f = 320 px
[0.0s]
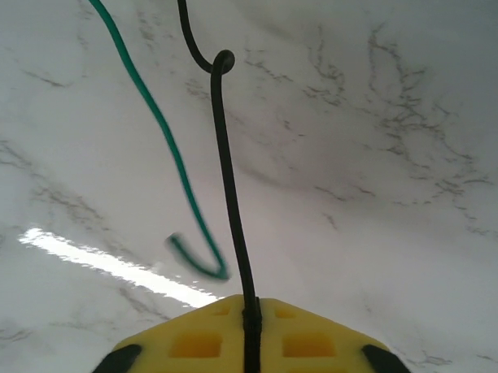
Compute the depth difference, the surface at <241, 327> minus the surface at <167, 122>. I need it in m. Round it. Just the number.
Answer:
-0.07
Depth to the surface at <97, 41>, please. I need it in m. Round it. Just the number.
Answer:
0.14
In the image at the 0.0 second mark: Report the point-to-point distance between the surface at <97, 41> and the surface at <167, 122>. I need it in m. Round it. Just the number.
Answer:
0.04
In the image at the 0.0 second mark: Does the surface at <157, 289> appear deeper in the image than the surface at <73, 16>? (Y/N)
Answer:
Y
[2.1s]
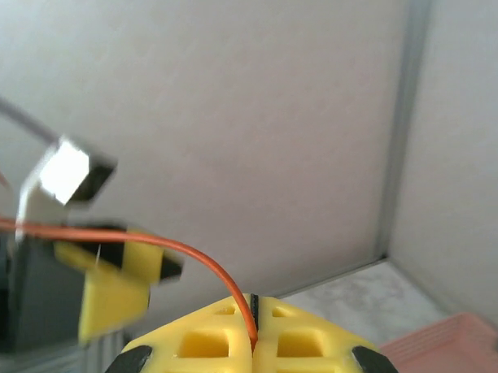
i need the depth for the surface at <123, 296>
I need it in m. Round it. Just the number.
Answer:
0.18
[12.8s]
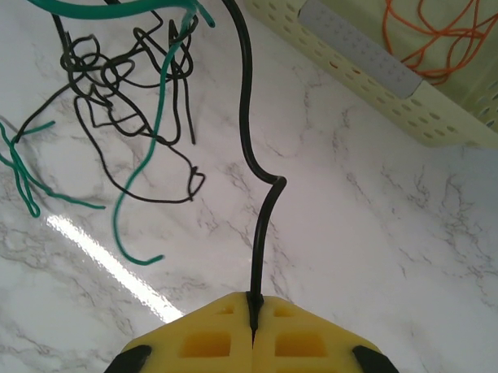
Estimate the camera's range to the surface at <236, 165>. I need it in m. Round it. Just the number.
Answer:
0.26
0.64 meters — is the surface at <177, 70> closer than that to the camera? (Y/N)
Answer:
Y
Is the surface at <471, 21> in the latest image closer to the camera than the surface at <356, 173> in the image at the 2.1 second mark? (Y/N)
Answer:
Y
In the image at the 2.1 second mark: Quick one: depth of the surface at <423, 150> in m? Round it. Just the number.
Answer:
0.72
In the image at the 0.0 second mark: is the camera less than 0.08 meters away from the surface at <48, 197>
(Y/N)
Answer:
N
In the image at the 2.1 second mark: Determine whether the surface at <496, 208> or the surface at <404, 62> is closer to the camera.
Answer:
surface at <496, 208>
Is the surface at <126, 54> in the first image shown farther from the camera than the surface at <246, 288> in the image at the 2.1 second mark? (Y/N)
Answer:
N
